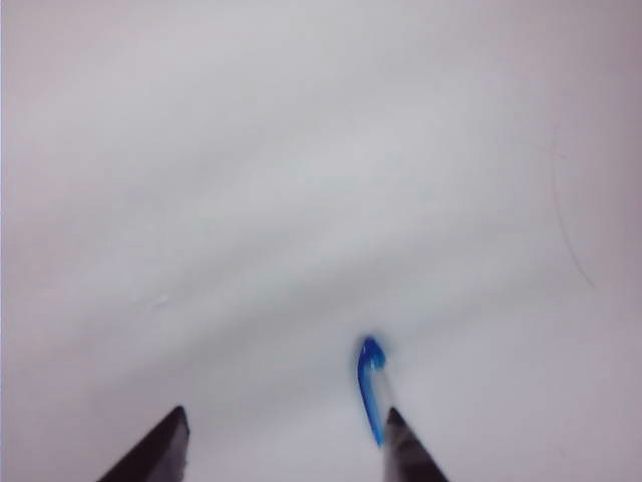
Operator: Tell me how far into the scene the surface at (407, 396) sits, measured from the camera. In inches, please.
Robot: 8.2 in
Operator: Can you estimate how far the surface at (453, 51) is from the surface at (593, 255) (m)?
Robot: 0.105 m
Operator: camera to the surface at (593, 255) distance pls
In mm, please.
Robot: 197 mm
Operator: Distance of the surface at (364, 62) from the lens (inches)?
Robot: 7.0 in
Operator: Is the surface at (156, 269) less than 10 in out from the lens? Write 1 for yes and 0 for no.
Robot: 1
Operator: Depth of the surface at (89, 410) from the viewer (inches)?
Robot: 8.0 in
